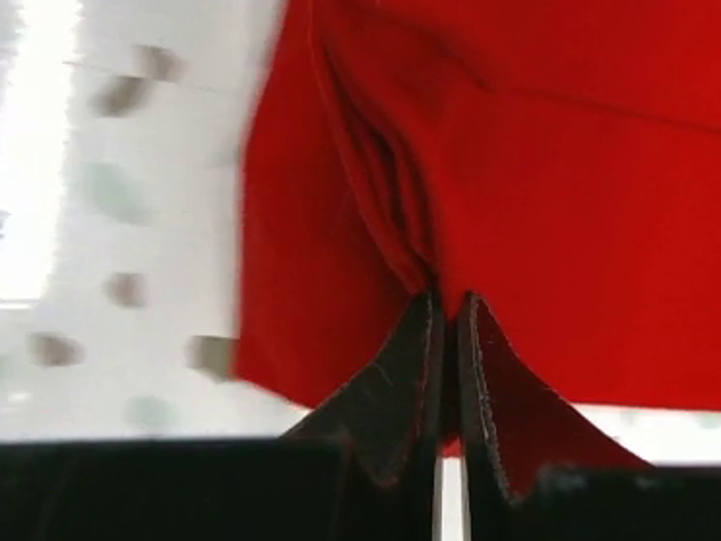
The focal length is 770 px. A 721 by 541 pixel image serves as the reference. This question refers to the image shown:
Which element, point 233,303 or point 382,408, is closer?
point 382,408

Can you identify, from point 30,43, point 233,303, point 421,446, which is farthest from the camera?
point 233,303

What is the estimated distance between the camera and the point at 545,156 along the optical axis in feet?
0.700

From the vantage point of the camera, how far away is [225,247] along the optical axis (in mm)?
215

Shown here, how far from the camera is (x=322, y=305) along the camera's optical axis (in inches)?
8.17

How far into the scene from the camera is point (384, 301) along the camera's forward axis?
20.4 centimetres

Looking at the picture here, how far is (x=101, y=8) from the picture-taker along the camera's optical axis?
196mm

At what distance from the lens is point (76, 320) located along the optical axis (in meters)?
0.214

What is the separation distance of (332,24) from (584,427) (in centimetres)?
13.8

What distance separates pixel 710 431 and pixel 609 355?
52 mm

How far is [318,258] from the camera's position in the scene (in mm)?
205

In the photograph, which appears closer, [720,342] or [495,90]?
[495,90]

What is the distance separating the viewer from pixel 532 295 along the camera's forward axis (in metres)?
0.222

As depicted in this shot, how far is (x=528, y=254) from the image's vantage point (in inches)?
8.62

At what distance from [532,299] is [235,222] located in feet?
0.288

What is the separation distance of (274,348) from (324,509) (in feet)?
0.594

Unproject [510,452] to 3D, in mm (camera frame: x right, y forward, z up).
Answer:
(15, 76, -18)

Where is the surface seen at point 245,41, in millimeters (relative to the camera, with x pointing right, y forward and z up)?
(-30, 202, 60)

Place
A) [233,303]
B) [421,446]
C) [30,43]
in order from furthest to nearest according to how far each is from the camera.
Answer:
1. [233,303]
2. [30,43]
3. [421,446]

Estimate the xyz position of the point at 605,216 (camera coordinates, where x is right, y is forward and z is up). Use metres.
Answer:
(0.073, 0.220, 0.016)

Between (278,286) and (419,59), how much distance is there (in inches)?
2.81

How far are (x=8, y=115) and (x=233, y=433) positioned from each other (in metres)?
0.104

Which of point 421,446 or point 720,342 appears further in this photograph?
point 720,342
